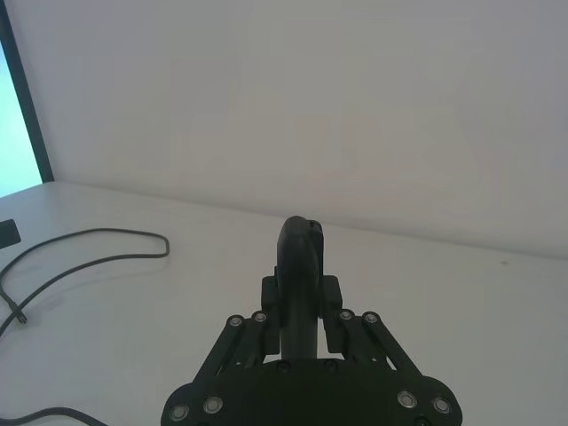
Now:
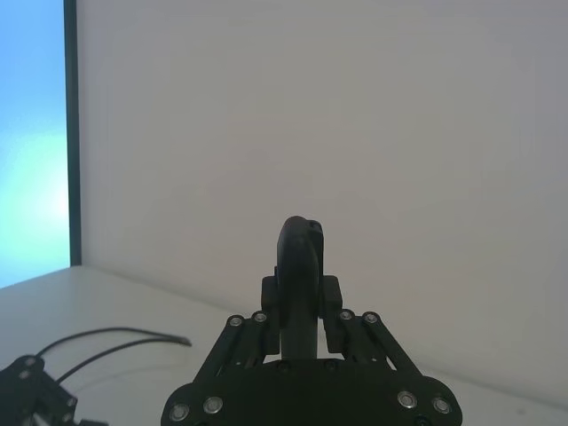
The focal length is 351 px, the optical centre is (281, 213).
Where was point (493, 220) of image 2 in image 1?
[468, 96]
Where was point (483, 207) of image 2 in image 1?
[458, 82]
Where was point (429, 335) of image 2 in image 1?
[405, 223]
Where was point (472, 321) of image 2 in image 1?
[446, 205]
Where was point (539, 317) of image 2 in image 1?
[511, 193]
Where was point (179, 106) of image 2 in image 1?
out of view
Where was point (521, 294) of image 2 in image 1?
[495, 172]
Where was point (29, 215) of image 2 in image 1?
out of view
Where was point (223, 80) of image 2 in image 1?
out of view
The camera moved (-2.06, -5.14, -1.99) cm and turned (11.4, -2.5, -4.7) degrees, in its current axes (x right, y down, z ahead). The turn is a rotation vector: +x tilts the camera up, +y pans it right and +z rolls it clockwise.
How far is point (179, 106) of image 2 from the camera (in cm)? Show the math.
Match in image 1: out of view, so can't triangulate
Depth ≈ 65.7 cm
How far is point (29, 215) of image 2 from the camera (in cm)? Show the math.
Match in image 1: out of view, so can't triangulate
Depth ≈ 86.9 cm
